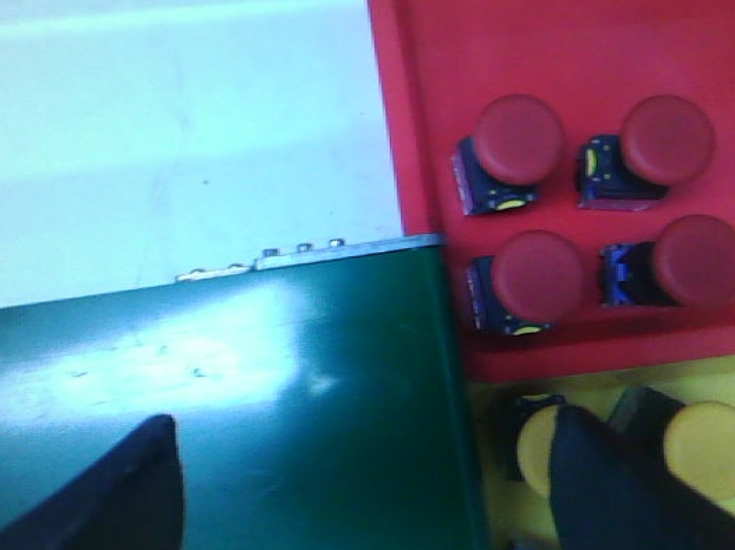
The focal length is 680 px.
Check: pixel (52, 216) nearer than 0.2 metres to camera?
nope
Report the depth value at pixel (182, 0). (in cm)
36.5 centimetres
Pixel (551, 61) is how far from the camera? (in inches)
14.4 inches
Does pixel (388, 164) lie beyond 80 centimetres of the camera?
nope
